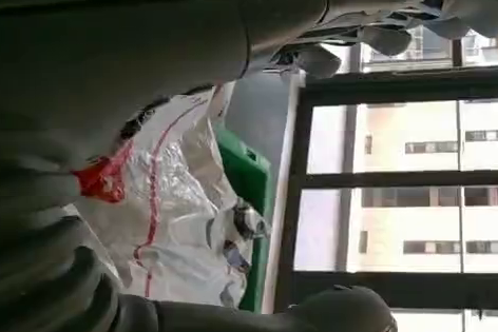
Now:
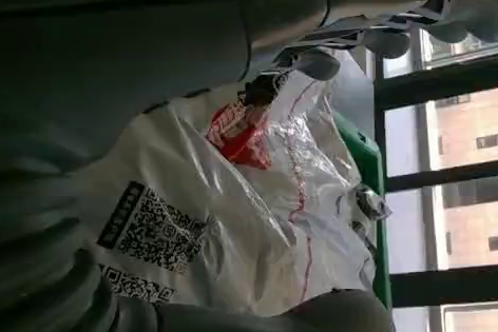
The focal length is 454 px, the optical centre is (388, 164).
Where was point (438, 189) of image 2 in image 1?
[357, 190]
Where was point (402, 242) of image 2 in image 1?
[315, 239]
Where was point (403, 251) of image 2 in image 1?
[315, 247]
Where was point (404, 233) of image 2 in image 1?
[318, 230]
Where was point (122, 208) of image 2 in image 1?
out of view
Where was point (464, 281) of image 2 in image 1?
[374, 284]
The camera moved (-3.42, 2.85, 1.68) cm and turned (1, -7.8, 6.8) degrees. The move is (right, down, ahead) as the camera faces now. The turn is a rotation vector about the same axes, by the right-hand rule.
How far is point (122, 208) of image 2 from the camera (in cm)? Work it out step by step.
In image 1: out of view, so can't triangulate
Estimated depth ≈ 11.8 cm
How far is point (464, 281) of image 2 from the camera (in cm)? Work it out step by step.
In image 1: (374, 284)
Lens distortion: small
With the camera's turn undone = (374, 284) rotated by (-1, 7.8, -6.8) degrees = (451, 291)
Disparity in x = 451 - 464 = -13 px
Pixels from centre = 451 - 388 = 63 px
Depth = (focal length * move right - pixels from centre * move ahead) / disparity = (454 * (-3.42) - 63 * 1.68) / (-13) = (-1552.68 - 105.84) / (-13) = -1658.52 / (-13) = 127.6 cm
